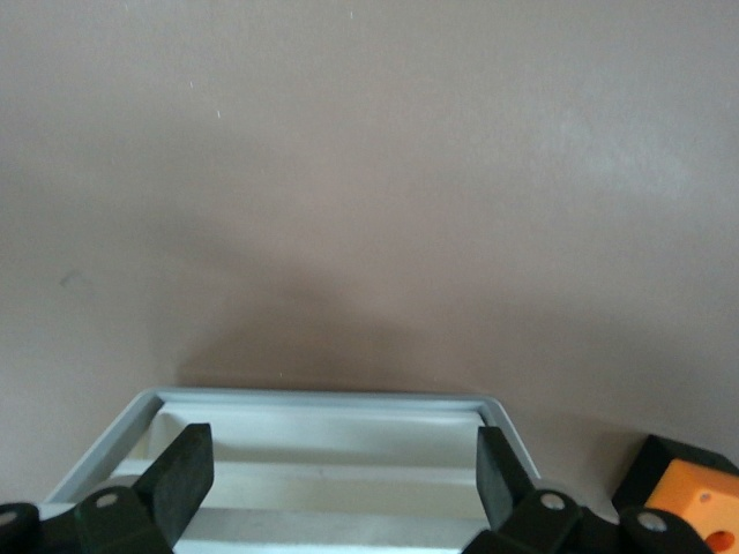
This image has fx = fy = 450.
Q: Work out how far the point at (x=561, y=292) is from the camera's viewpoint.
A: 33.5 centimeters
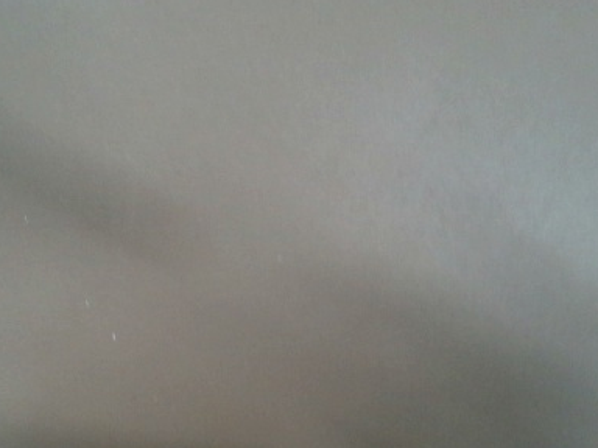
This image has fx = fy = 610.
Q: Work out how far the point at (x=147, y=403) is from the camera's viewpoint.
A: 36.1 centimeters
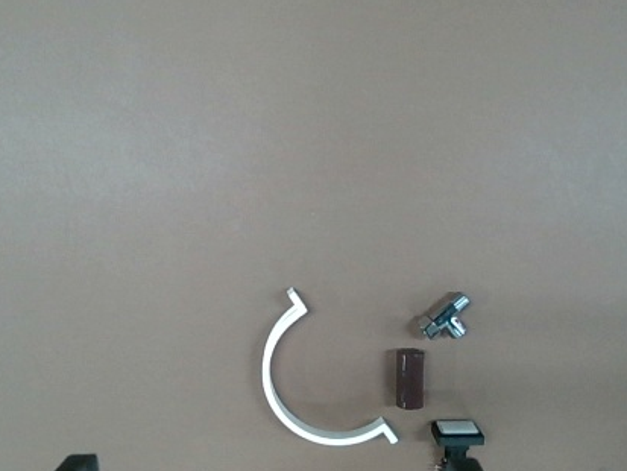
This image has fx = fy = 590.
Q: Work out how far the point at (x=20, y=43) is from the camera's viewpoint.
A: 61.0 centimeters
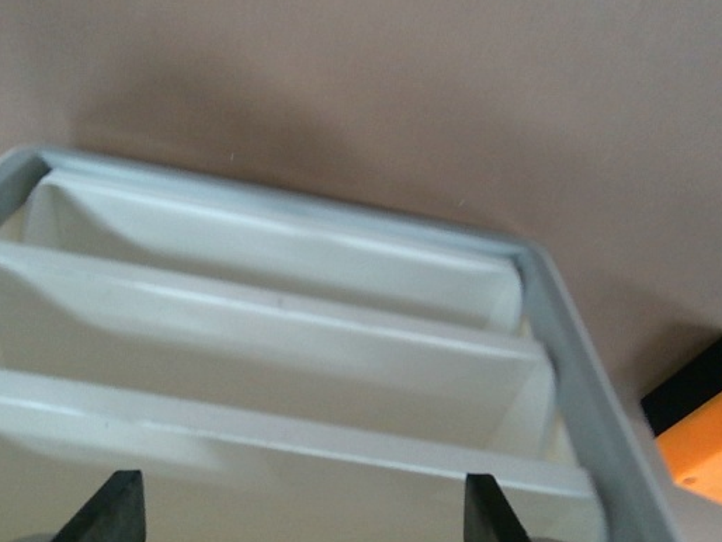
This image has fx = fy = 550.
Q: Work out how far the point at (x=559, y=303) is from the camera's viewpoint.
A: 26.1 centimeters
